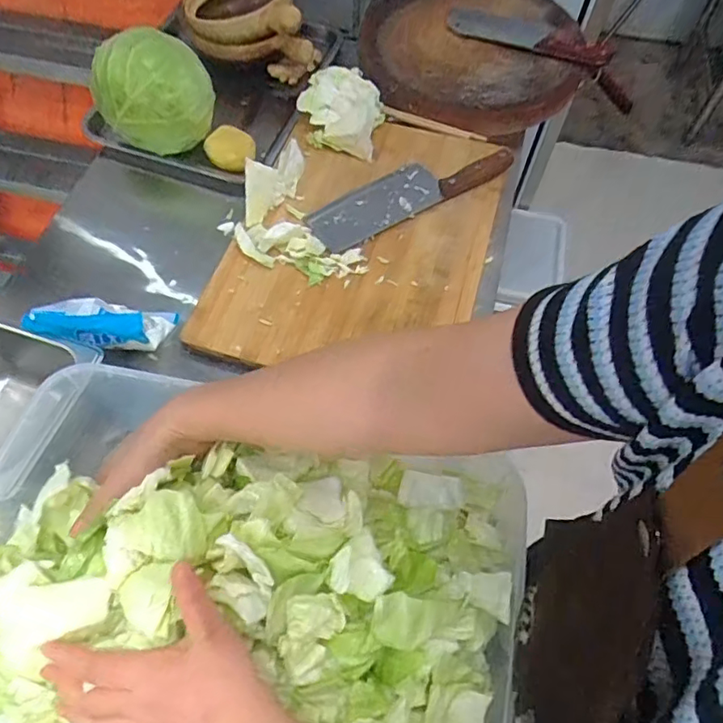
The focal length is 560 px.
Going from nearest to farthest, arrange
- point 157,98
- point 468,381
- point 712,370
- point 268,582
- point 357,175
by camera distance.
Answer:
point 712,370 → point 468,381 → point 268,582 → point 157,98 → point 357,175

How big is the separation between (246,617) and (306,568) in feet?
0.171

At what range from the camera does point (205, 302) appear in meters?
0.673

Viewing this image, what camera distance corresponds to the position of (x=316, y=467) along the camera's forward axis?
1.585ft

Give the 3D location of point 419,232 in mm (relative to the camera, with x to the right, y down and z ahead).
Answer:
(76, -170, 736)

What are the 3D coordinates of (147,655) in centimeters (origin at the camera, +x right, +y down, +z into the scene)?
(-14.5, 19.9, 37.8)

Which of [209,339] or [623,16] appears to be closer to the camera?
[209,339]

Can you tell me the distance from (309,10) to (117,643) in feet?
3.552

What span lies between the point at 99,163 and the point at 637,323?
0.852 meters

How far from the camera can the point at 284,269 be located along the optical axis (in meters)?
0.703

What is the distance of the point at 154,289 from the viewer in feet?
5.327

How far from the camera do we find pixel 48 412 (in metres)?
0.492

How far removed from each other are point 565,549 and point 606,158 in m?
2.143

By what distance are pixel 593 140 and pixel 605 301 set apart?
2.539 meters

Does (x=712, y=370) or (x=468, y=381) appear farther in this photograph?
(x=468, y=381)

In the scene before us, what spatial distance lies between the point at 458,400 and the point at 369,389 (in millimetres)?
59

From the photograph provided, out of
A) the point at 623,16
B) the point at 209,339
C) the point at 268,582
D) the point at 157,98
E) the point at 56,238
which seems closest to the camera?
the point at 268,582

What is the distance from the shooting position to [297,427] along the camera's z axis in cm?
39.9

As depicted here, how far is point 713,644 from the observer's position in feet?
0.693

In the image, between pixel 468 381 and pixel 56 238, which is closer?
pixel 468 381

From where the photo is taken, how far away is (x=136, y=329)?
1.804 ft

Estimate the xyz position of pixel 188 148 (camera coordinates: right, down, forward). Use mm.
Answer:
(-243, -300, 786)

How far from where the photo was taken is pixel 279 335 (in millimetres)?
655
